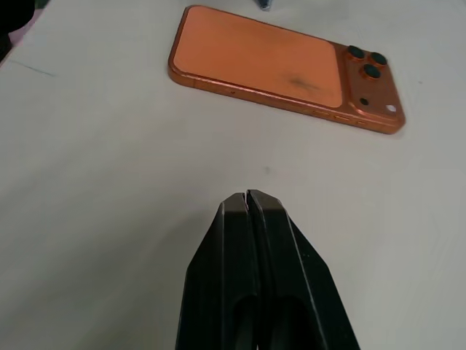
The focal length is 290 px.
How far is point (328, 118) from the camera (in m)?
0.199
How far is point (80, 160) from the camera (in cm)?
14.8
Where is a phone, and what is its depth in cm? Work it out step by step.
Location: (311, 89)
Opposite edges: (175, 40), (398, 97)
Size in the image = sqrt((398 - 175)^2 + (97 - 40)^2) = 230 px
Actual size: about 16.8 cm
Distance from the camera = focal length * actual size / size in the image = 290 * 16.8 / 230 = 21.2 cm
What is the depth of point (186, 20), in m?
0.201
